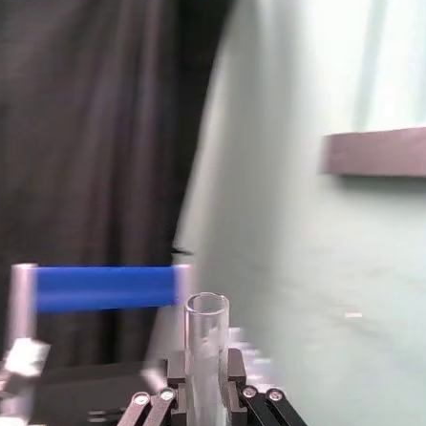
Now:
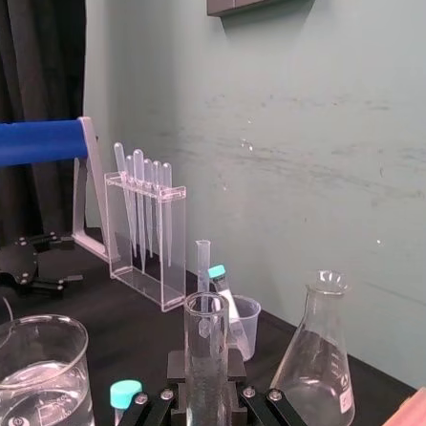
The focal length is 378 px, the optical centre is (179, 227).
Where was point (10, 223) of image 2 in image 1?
[91, 328]
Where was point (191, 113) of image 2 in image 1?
[291, 257]
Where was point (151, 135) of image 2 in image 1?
[245, 265]
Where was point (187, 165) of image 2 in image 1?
[278, 308]
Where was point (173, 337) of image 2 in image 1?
out of view
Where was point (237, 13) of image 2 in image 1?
[360, 177]
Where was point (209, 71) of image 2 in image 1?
[317, 222]
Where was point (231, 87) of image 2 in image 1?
[339, 245]
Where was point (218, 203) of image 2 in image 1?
[307, 361]
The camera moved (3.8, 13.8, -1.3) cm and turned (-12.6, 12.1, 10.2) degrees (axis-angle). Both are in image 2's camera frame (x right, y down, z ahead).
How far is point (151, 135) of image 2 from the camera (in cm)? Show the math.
In image 1: (245, 265)
Lens distortion: small
Without the rotation = (245, 265) rotated by (12.6, -12.1, -10.2) degrees = (163, 177)
Parallax in y = 177 - 135 = 42 px
Pixels from centre = 177 - 227 = -50 px
Depth = (focal length · move down - pixels from centre · move ahead) / parallax = (378 · 13.8 - (-50) · (-1.3)) / 42 = (5216.4 - 65) / 42 = 5151.4 / 42 = 122.7 cm
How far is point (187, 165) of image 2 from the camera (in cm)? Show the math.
In image 1: (278, 308)
Lens distortion: small
Without the rotation = (278, 308) rotated by (12.6, -12.1, -10.2) degrees = (200, 212)
Parallax in y = 212 - 165 = 47 px
Pixels from centre = 212 - 227 = -15 px
Depth = (focal length · move down - pixels from centre · move ahead) / parallax = (378 · 13.8 - (-15) · (-1.3)) / 47 = (5216.4 - 19.5) / 47 = 5196.9 / 47 = 110.6 cm
